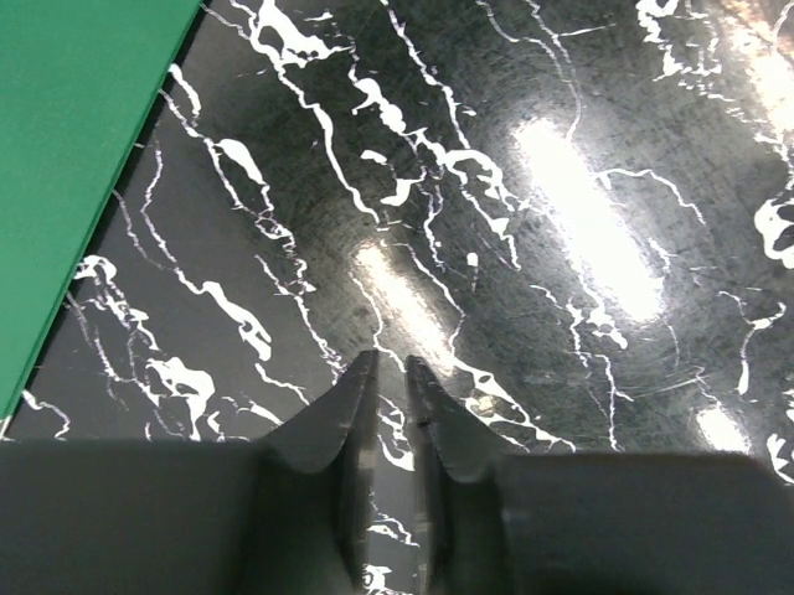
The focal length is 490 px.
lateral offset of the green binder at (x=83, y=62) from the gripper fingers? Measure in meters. 0.143 meters left
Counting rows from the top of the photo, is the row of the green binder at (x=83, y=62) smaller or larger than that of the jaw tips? smaller
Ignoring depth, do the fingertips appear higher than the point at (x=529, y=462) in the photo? yes
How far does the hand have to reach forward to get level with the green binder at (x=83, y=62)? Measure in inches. approx. 5.6 inches
